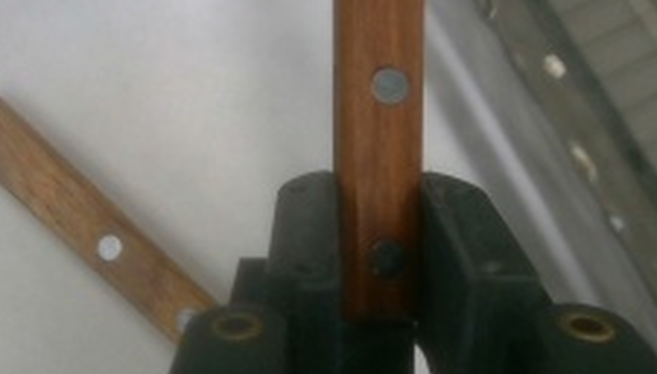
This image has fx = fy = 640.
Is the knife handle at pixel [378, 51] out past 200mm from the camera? No.
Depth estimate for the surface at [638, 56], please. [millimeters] Roughly 113mm.
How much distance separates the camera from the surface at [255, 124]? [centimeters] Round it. Roughly 17cm.
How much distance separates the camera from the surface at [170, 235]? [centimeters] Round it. Roughly 16cm.
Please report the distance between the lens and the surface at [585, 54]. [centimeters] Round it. Roughly 13cm.
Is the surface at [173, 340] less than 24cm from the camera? Yes.
